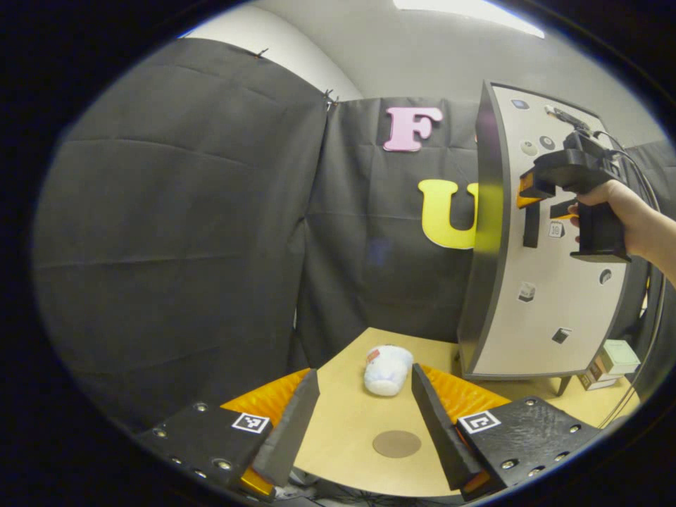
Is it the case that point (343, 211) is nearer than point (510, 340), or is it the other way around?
point (510, 340)

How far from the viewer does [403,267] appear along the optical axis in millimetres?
948

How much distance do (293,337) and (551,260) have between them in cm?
119.0

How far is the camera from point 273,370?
953 mm

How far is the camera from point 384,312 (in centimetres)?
100.5

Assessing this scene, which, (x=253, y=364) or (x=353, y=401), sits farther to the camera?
(x=253, y=364)

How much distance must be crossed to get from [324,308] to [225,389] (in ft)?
2.241

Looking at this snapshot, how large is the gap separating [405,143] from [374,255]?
25.72 inches

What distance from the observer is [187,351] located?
2.088ft

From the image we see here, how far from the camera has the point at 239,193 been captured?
2.601 ft

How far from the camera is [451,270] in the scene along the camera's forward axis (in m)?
0.853

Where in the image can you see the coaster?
(396, 443)

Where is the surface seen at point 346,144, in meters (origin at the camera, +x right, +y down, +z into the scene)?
(0.027, -0.658, 1.063)

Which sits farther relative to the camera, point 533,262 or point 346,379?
point 346,379

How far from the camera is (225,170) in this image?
723 millimetres

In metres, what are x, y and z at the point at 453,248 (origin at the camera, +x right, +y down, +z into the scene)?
(0.474, -0.023, 0.844)

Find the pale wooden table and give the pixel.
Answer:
(345,436)

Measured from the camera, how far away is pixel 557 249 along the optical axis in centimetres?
30.9

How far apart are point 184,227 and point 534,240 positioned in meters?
0.946
